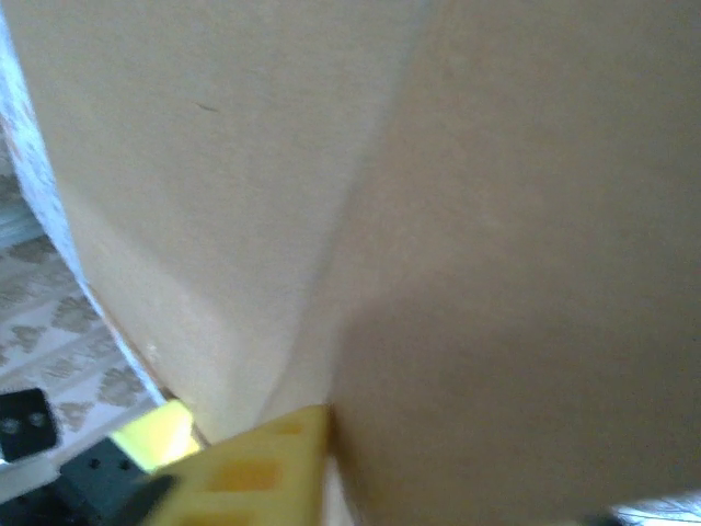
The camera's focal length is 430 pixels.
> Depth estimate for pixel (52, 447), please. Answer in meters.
0.260
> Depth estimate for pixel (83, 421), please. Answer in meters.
0.638
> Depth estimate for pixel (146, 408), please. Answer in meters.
0.682
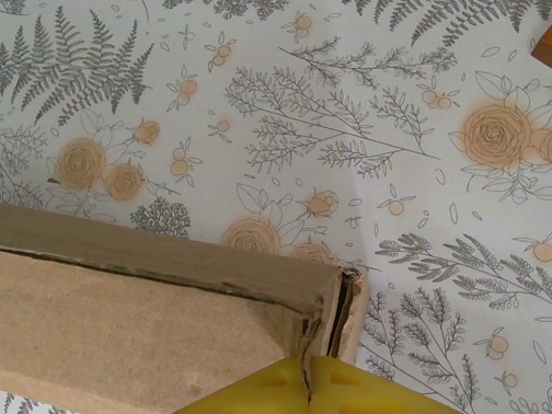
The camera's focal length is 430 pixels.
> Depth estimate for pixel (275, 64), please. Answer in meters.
0.307
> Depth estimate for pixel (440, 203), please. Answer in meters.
0.260
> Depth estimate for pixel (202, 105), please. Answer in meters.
0.313
